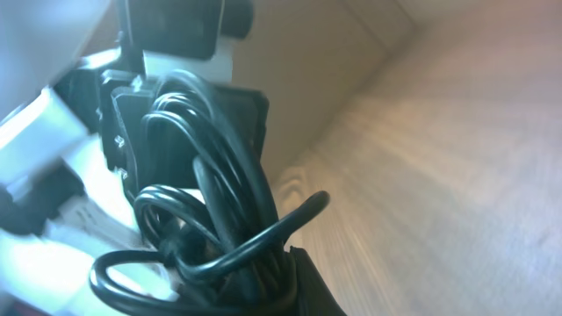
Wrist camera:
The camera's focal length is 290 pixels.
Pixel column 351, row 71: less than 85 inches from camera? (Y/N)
Y

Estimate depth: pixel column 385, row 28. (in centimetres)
85.8 centimetres

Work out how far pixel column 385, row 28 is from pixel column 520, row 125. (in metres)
0.636 metres

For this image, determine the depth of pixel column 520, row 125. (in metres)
0.332 metres

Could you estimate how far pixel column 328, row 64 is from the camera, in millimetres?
884 millimetres

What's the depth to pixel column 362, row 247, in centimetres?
41.7 centimetres

